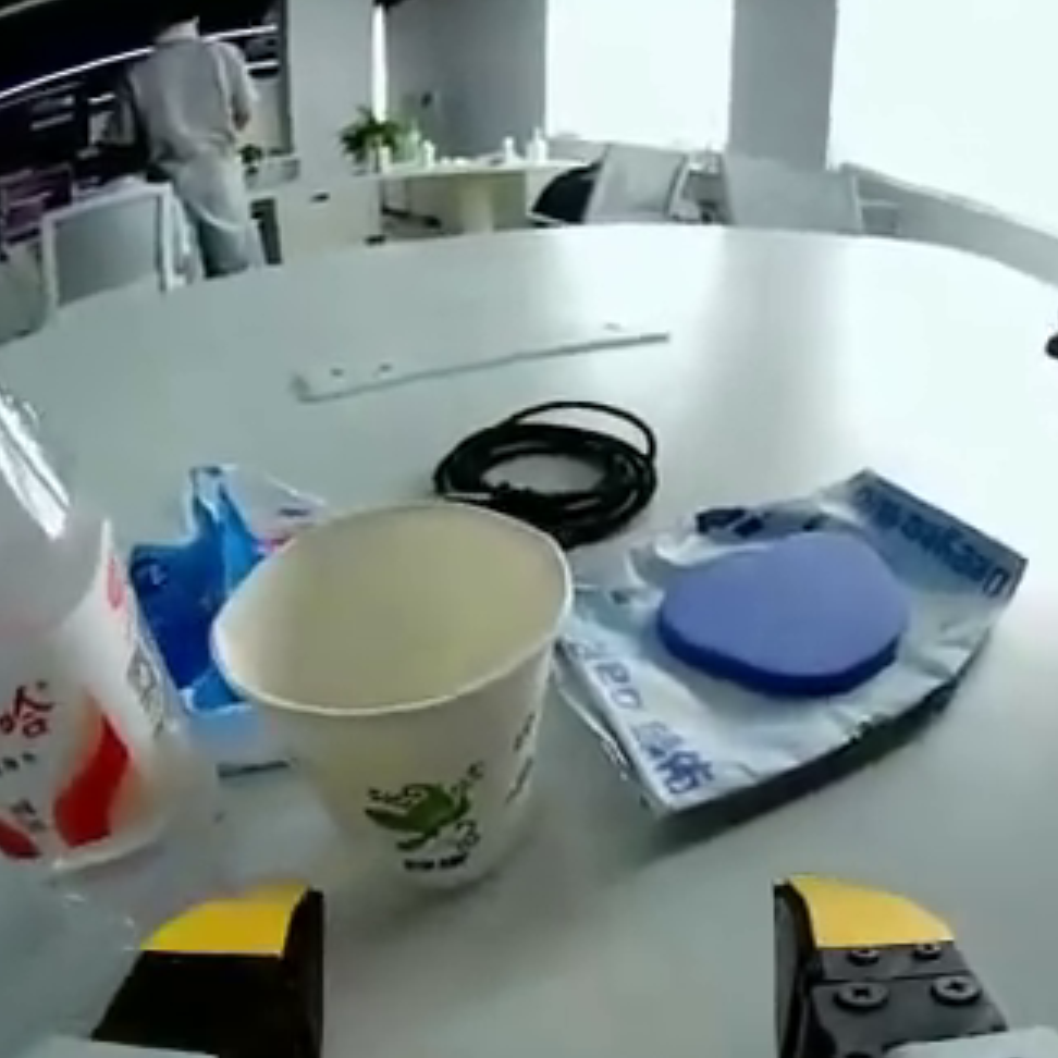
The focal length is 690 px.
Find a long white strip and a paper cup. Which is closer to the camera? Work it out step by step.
Long white strip: pixel (475, 364), depth ≈ 47.2 cm
Paper cup: pixel (396, 680), depth ≈ 16.9 cm
Depths: 16.9 < 47.2
Closer to the camera: paper cup
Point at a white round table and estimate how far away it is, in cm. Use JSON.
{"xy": [889, 292], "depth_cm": 77.1}
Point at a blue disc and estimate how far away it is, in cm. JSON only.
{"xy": [791, 618], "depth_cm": 23.8}
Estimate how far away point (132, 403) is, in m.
0.456
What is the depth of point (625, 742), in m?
0.187
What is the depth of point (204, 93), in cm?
175.3
